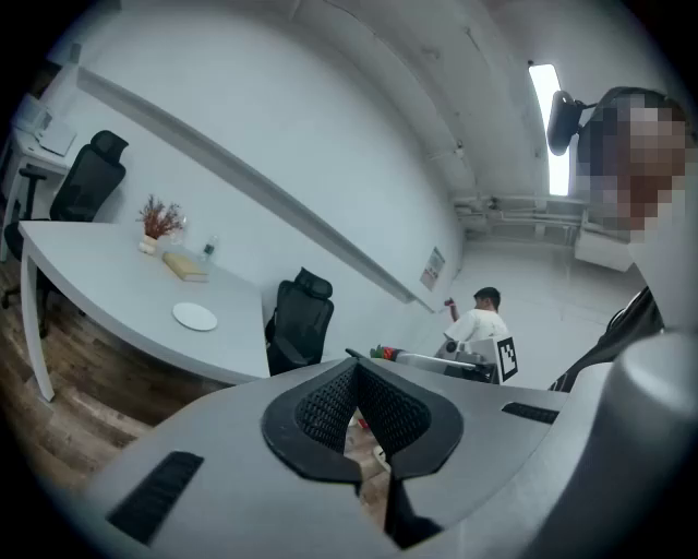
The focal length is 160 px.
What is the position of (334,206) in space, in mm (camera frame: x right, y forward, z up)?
(-144, 1290, 596)

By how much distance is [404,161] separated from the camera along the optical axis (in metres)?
1.573

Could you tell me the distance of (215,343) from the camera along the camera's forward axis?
0.389m

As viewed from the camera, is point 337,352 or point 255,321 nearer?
point 255,321

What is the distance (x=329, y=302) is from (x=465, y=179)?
2.348m

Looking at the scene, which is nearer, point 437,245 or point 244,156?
point 244,156

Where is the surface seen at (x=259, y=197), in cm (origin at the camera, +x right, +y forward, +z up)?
(-71.4, 109.4, 63.2)

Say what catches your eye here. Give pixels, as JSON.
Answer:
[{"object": "book", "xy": [184, 266]}, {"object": "plate", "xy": [196, 318]}]

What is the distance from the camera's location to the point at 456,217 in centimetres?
239.4

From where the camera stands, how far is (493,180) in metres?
1.516

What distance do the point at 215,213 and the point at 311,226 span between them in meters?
0.769

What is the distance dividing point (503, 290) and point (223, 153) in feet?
11.680

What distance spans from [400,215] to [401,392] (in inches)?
73.70

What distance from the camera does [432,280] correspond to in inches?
90.60

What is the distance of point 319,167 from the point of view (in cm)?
114.4

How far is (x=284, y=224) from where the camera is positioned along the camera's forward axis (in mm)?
1250

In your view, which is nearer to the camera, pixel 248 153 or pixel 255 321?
pixel 255 321

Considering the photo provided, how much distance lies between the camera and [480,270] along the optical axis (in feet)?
7.802
